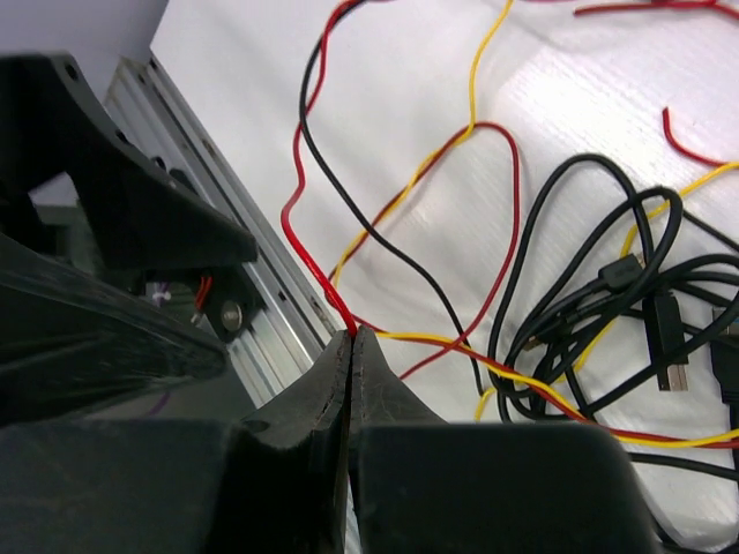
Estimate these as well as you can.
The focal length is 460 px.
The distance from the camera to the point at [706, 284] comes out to 22.7 centimetres.
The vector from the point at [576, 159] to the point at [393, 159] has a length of 13.0 centimetres.
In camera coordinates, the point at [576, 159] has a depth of 25.9 centimetres.
